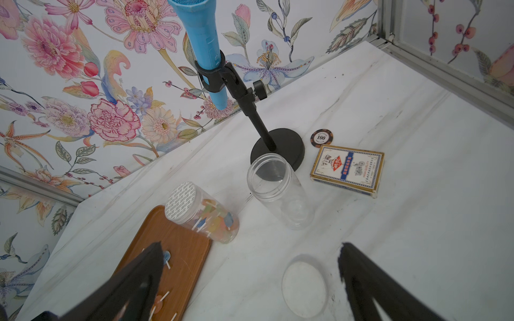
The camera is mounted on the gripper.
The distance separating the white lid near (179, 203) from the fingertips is 179 mm.
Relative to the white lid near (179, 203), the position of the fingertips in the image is lower.
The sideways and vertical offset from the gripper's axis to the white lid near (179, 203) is 99 mm to the left and 78 mm down.
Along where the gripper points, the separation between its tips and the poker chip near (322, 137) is 251 mm.
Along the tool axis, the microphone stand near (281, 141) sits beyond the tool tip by 269 mm.
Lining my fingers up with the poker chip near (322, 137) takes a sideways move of 130 mm to the right.
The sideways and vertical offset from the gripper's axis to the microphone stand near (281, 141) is 57 mm to the right and 50 mm down.
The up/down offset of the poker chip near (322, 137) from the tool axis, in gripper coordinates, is 36 mm down.
